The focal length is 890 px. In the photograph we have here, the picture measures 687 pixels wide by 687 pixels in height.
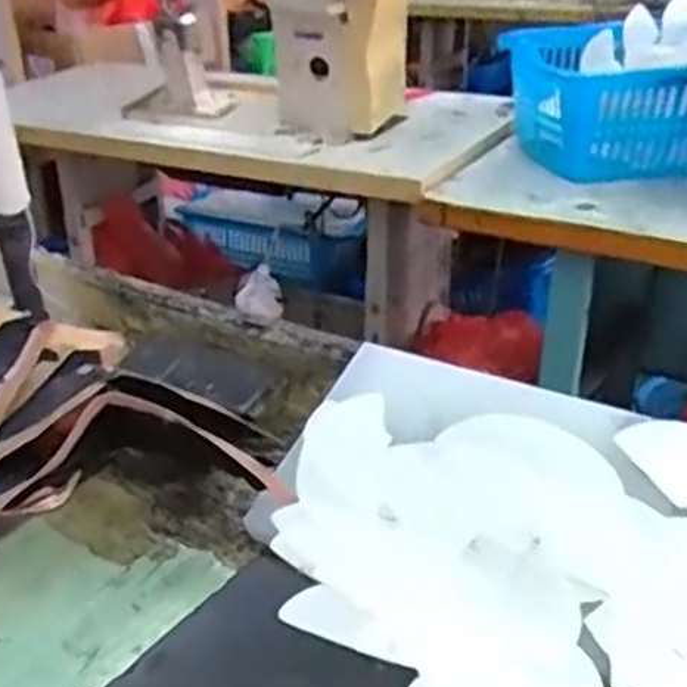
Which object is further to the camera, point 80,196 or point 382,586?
point 80,196

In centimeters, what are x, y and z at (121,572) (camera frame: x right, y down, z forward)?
(-17.0, 17.6, 66.1)

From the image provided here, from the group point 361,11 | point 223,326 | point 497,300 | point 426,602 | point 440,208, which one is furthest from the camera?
point 497,300

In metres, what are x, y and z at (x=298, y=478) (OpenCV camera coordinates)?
(-0.035, 0.105, 0.684)

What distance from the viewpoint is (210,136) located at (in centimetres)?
181.9

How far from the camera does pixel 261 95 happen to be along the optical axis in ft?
6.410

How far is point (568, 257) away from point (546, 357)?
0.168 m

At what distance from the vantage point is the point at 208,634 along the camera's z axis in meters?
0.558

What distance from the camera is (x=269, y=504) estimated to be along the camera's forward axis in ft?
2.202

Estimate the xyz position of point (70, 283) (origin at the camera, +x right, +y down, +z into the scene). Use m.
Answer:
(-0.309, -0.067, 1.004)

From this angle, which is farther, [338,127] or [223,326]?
[338,127]

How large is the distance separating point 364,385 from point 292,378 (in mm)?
128

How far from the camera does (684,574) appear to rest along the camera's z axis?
583 mm

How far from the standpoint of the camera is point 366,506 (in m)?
0.664

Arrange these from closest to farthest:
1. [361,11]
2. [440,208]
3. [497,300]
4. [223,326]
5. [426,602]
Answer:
[426,602] → [223,326] → [440,208] → [361,11] → [497,300]

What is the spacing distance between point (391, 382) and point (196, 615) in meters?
0.258

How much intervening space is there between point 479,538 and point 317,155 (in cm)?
121.6

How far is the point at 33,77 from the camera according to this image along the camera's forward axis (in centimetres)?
259.5

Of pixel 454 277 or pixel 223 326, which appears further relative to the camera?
pixel 454 277

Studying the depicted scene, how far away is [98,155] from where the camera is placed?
2.035 m

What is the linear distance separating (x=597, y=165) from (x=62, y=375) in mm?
1003

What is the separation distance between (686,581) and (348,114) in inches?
49.54

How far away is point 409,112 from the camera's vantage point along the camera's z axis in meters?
1.880
